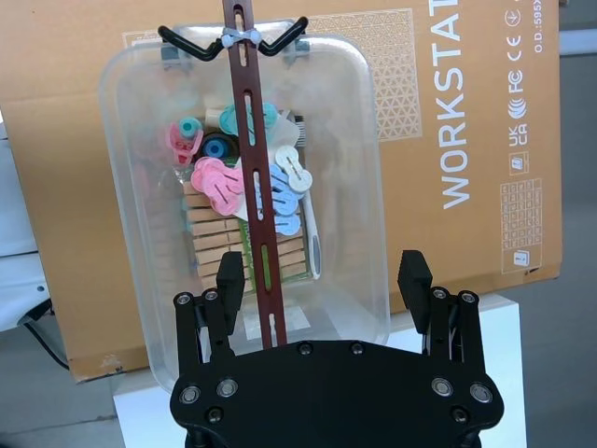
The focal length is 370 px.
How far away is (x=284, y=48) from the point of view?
25.4cm

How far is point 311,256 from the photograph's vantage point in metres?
0.429

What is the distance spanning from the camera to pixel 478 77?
450 mm

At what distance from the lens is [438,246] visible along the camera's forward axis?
0.475 metres

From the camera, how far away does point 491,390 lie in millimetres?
107

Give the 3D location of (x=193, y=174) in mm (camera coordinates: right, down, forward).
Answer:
(-102, -50, 363)

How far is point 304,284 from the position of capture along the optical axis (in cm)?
44.7

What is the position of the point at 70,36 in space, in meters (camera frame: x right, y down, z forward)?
(-0.228, -0.190, 0.366)

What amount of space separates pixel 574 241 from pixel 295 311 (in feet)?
3.830

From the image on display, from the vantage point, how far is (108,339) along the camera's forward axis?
1.376 feet

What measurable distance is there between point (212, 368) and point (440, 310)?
92mm

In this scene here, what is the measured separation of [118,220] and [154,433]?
24.2 centimetres

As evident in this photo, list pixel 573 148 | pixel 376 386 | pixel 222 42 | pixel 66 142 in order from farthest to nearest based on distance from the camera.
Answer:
1. pixel 573 148
2. pixel 66 142
3. pixel 222 42
4. pixel 376 386

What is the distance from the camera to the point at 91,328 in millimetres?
414

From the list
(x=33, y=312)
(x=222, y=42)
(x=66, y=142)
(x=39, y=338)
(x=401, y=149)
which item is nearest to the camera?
(x=222, y=42)

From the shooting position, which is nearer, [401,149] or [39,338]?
[401,149]

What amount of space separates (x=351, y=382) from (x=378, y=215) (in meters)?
0.190

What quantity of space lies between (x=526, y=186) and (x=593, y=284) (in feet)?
3.330

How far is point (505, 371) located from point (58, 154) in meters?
0.599

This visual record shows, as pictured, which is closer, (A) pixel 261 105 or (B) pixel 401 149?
(A) pixel 261 105

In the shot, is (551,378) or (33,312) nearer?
(33,312)

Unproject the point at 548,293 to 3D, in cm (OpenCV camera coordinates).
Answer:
(82.9, 22.6, 119.0)

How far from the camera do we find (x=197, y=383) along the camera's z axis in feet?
0.362
